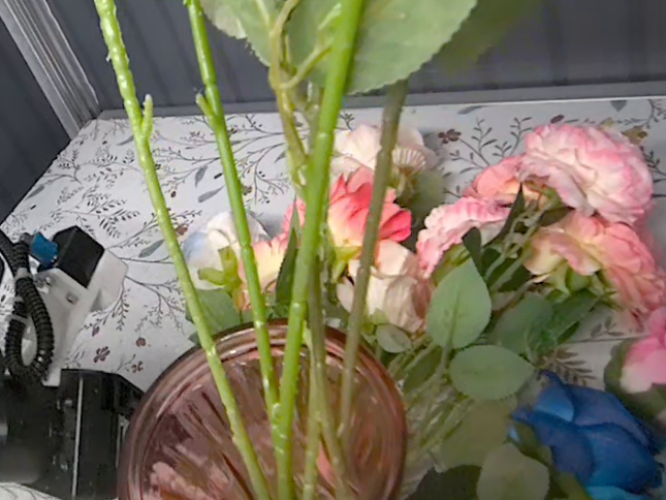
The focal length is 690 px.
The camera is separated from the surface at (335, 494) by 259 mm.
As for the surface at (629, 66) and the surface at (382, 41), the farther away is the surface at (629, 66).
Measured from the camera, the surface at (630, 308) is 480 mm away.
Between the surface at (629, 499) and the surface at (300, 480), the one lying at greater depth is the surface at (629, 499).
